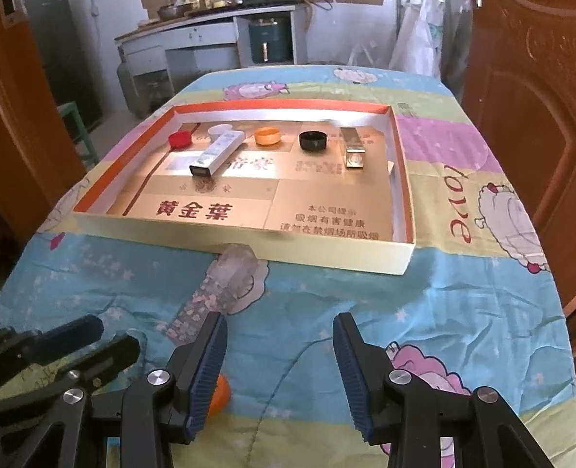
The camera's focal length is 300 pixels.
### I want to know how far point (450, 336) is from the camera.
0.165 meters

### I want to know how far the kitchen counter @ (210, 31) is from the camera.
1.389 meters

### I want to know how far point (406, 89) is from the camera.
0.468 meters

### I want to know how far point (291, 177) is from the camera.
0.278 meters

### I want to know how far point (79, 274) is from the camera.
0.222 meters

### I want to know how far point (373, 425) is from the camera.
0.063 meters

